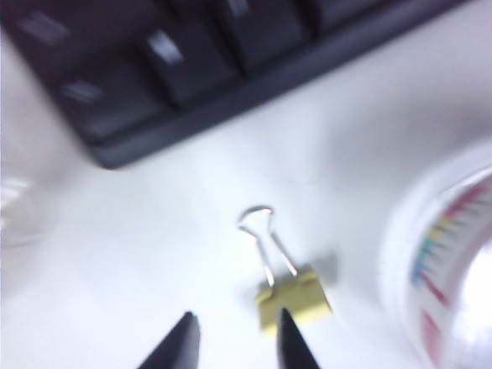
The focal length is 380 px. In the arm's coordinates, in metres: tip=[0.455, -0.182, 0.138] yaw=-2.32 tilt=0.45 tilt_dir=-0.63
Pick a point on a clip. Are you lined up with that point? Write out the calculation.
Clip: at (290, 297)
Where the gripper would land: (259, 258)
Gap right in the image ≈ 0.013 m
Gap up in the image ≈ -0.014 m
Image right, in the arm's axes = (cos(yaw), sin(yaw)) = (cos(-2.32), sin(-2.32)) = (-0.681, -0.732)
Image up, in the arm's axes = (-sin(yaw), cos(yaw)) = (0.732, -0.681)
Move = gap right × image right + gap up × image up = 0.013 × (-0.681, -0.732) + (-0.014) × (0.732, -0.681) = (-0.019, 0.000) m
New position = tip + move = (0.455, -0.182) + (-0.019, 0.000) = (0.436, -0.182) m
Length of the move = √((-0.019)² + 0.000²) = 0.019 m
Lined up (within 0.02 m)? 0.019 < 0.02, so yes
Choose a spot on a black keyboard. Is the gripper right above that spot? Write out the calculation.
Black keyboard: at (210, 41)
Where the gripper would land: (259, 258)
Gap right in the image ≈ -0.013 m
Gap up in the image ≈ 0.073 m
Image right, in the arm's axes = (cos(yaw), sin(yaw)) = (cos(-2.32), sin(-2.32)) = (-0.681, -0.732)
Image up, in the arm's axes = (-sin(yaw), cos(yaw)) = (0.732, -0.681)
Move = gap right × image right + gap up × image up = -0.013 × (-0.681, -0.732) + 0.073 × (0.732, -0.681) = (0.062, -0.040) m
New position = tip + move = (0.455, -0.182) + (0.062, -0.040) = (0.517, -0.222) m
Length of the move = √(0.062² + (-0.040)²) = 0.074 m
Lined up (within 0.02 m)? 0.074 ≥ 0.02, so no
